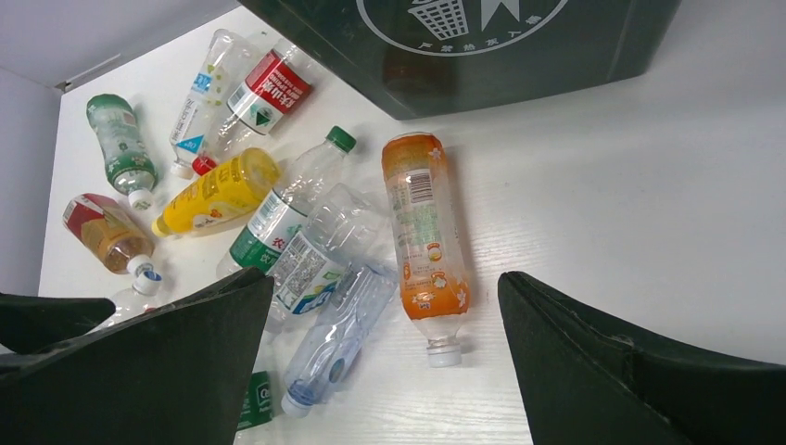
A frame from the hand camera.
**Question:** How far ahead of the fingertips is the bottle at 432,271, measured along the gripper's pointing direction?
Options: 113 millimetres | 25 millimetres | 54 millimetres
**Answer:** 113 millimetres

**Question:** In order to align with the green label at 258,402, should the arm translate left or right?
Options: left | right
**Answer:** left

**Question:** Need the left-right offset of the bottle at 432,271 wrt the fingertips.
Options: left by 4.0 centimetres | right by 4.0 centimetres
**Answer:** right by 4.0 centimetres

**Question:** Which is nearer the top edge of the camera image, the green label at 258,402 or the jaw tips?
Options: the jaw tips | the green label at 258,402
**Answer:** the jaw tips

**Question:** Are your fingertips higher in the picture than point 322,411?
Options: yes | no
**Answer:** yes

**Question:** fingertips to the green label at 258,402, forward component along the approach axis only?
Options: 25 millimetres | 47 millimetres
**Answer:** 47 millimetres

